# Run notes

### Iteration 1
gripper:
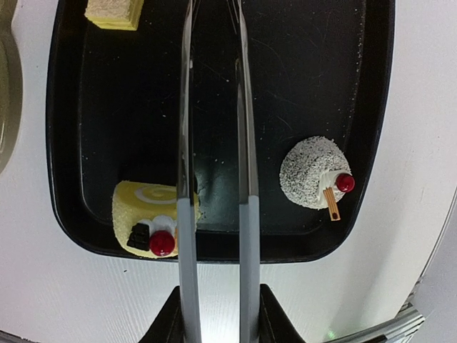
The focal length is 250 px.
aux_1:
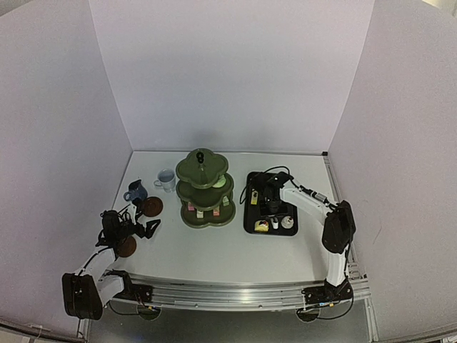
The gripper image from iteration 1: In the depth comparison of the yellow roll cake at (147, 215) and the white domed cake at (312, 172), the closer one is the yellow roll cake.

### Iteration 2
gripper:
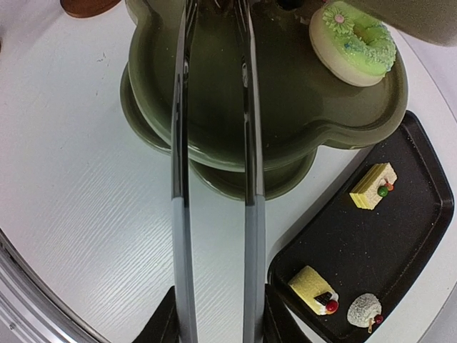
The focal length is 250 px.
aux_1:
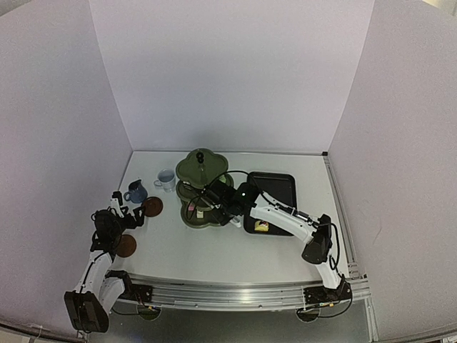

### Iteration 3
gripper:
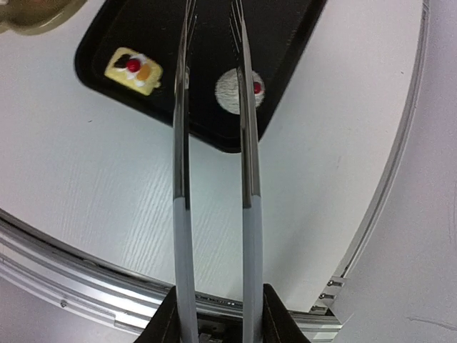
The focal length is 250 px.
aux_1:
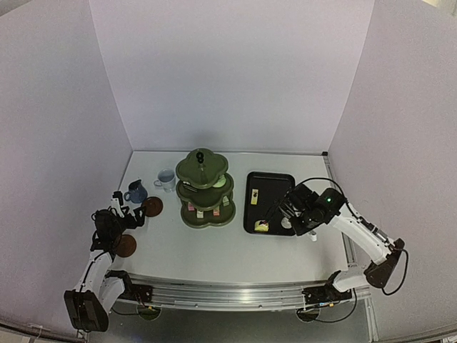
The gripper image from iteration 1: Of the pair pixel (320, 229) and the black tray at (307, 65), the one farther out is pixel (320, 229).
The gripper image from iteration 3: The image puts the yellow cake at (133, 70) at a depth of 8.2 inches.
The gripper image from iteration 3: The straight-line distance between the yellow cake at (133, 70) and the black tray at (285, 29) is 7.9 inches.
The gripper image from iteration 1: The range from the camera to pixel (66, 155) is 5.9 inches.
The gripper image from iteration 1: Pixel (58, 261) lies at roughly 7.4 inches from the camera.
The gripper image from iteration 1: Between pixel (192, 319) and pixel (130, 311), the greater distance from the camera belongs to pixel (130, 311).
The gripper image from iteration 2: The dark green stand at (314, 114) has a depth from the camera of 6.0 inches.
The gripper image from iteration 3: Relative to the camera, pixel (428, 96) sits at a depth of 12.6 inches.
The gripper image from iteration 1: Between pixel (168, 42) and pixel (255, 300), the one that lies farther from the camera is pixel (168, 42).
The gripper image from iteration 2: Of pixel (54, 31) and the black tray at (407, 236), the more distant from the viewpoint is the black tray at (407, 236).
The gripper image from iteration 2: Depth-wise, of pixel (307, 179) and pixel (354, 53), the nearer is pixel (354, 53).
